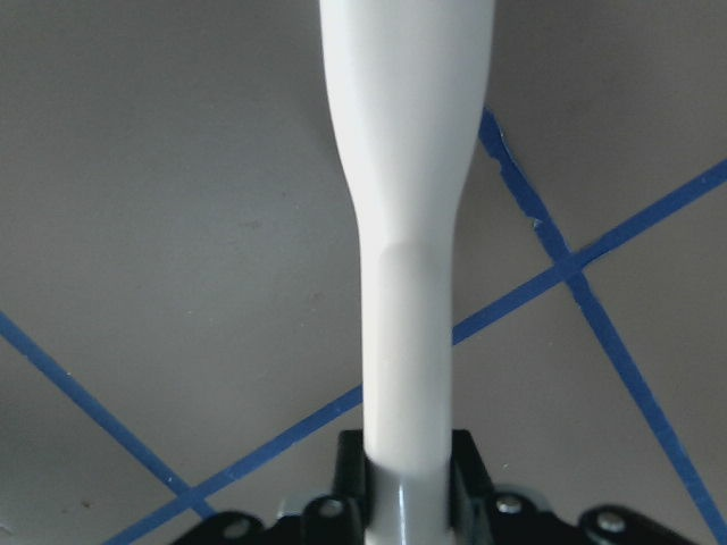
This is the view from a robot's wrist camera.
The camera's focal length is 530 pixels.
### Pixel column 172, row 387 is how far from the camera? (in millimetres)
Pixel column 172, row 387 sits 266 millimetres from the camera.

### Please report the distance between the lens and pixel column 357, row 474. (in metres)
The z-distance from the camera to pixel column 357, row 474 is 0.130 metres.

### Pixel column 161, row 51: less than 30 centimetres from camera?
yep

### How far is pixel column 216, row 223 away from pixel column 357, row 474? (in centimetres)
The segment joining pixel column 216, row 223 and pixel column 357, row 474 has a length of 14.3 centimetres.

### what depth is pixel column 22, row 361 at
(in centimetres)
Pixel column 22, row 361 sits 25.7 centimetres from the camera.

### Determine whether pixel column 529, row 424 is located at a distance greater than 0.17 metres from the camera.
yep

